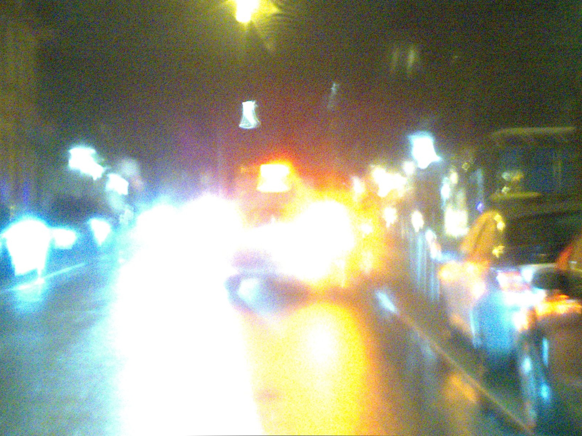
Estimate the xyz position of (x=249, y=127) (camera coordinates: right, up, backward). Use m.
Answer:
(-2.04, 4.40, -60.96)

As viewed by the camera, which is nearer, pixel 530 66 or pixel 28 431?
pixel 28 431

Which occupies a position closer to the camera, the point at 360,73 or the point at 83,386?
the point at 83,386

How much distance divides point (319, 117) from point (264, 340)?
47.6 metres

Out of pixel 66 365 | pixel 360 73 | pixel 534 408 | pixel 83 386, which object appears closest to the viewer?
pixel 534 408

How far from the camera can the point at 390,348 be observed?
1264cm

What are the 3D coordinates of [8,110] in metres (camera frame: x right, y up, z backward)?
(-9.70, 3.68, -42.77)

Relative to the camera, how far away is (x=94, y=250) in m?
33.9

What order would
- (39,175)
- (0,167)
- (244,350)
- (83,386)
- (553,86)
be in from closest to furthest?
(83,386)
(244,350)
(553,86)
(0,167)
(39,175)

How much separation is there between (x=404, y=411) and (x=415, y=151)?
141 ft

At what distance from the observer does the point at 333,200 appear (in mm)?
18368

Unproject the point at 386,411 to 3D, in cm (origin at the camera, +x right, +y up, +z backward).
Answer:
(69, -140, -907)

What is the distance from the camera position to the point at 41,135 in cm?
4825

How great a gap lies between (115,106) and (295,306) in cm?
4716

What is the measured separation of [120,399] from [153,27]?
55085mm

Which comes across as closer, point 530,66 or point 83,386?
point 83,386

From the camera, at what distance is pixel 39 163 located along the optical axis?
48095 mm

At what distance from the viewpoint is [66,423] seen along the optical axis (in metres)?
8.44

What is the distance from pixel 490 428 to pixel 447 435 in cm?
50

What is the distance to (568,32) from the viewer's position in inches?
1252

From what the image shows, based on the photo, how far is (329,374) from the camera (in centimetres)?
1079

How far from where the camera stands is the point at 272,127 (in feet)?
200

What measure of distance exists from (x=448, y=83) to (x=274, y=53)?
20.6 metres
